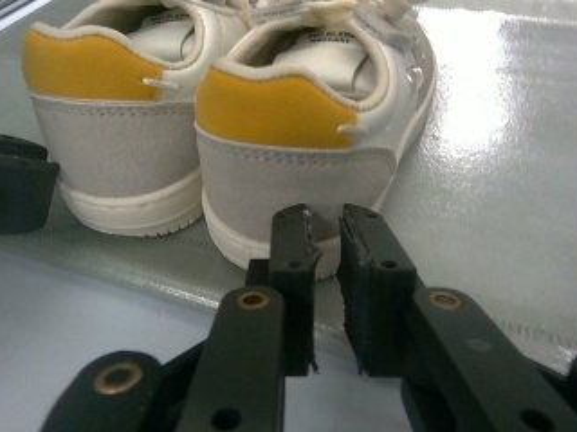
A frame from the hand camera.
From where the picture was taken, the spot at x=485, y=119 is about 18.6cm away.
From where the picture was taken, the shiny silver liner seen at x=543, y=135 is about 17.7cm away.
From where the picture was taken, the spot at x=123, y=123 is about 12.4cm away.
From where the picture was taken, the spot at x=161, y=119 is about 12.6cm away.
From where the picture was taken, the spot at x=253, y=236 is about 10.5cm away.
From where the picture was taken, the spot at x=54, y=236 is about 15.4cm away.
